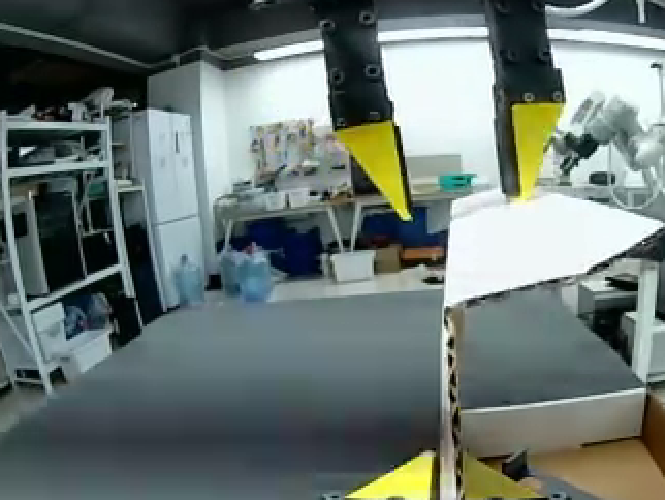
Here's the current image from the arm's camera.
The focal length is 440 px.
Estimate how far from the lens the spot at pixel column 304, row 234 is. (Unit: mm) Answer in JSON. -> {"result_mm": 4654}
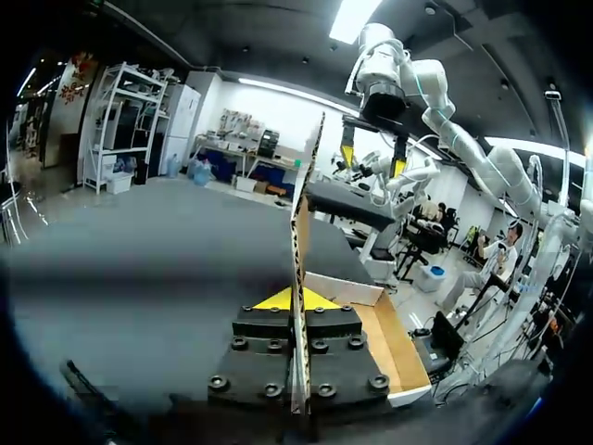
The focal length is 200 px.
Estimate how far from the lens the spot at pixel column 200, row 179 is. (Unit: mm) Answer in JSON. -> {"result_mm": 3427}
